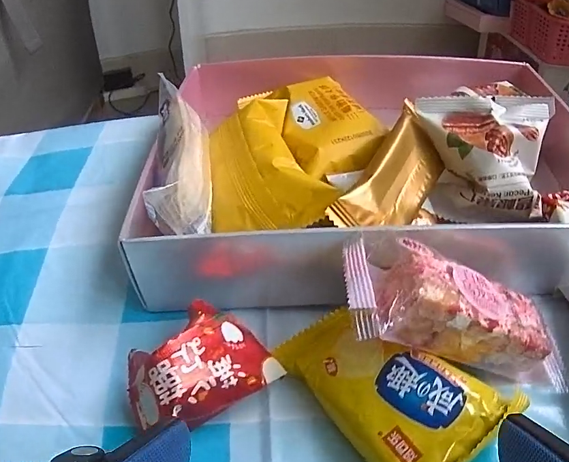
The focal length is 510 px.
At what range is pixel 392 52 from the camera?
1.278 m

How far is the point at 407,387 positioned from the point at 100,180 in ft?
0.808

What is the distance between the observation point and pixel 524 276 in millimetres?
220

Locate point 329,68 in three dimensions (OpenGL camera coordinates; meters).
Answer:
(0.030, 0.119, -0.359)

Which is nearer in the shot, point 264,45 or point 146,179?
point 146,179

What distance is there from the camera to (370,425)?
172 mm

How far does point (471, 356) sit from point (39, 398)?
0.616 feet

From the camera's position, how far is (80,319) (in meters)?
0.239

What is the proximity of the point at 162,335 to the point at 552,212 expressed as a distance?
20.2cm

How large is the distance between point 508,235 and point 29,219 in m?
0.279

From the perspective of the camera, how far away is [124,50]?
1.151 m

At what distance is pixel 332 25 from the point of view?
4.015 feet

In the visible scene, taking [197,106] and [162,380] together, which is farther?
[197,106]

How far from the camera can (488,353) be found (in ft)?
0.580

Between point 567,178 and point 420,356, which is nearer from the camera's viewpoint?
point 420,356

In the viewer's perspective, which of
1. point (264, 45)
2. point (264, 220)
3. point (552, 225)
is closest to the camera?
point (552, 225)

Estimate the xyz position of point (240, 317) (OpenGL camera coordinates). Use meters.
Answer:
(-0.021, -0.040, -0.236)

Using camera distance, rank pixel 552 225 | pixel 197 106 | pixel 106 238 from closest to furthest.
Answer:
pixel 552 225, pixel 106 238, pixel 197 106

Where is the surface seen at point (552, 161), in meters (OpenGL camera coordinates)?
(0.177, 0.052, -0.307)

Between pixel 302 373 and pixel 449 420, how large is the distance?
64mm

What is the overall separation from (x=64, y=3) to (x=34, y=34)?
10.60 inches

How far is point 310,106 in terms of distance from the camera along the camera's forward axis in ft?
0.996

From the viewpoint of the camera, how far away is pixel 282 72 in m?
0.362
